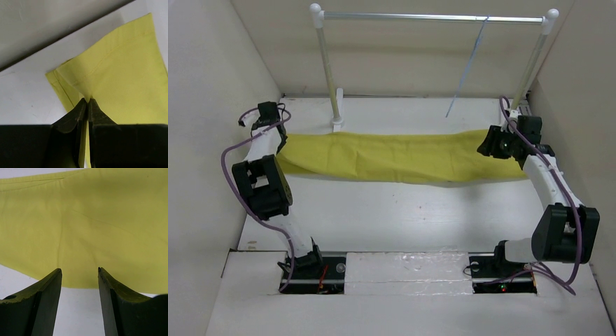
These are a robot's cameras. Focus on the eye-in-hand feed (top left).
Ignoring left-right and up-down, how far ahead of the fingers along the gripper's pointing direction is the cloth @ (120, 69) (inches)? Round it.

3

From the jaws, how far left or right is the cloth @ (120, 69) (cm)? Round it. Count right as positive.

+5

